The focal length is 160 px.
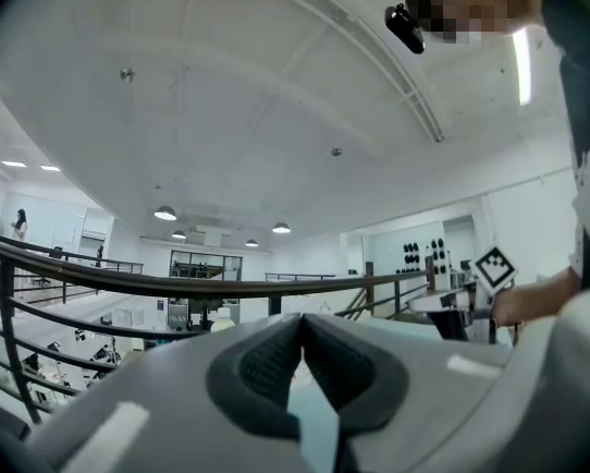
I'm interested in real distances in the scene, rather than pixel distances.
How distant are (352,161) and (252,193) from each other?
3.179 metres

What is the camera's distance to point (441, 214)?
3.607m

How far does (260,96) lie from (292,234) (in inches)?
185.81

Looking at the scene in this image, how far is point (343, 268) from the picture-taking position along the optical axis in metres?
4.795

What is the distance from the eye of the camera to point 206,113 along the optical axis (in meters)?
2.345

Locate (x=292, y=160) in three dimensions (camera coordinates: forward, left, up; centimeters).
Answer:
(376.9, 7.5, 184.4)

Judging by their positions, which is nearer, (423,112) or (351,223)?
(423,112)

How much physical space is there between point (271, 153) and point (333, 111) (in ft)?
5.435

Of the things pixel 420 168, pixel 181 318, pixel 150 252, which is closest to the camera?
pixel 420 168

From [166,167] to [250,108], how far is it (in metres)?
2.940

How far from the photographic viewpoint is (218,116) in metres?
2.438

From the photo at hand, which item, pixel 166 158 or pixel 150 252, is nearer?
pixel 166 158

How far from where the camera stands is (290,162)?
3.855m

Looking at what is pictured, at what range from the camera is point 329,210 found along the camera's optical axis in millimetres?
4818

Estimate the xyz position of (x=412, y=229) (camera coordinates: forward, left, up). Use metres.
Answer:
(4.532, -3.724, 0.215)

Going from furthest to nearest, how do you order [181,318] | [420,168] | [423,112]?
[181,318]
[420,168]
[423,112]

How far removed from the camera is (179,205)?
17.906 ft

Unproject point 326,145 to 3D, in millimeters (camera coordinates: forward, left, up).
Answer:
(3248, -663, 1983)

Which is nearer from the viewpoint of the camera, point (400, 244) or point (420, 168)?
point (420, 168)

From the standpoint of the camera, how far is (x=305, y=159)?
3.720m

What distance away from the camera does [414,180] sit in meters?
2.899

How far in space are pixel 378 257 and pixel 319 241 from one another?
2.181 m

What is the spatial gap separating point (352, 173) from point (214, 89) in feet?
12.132
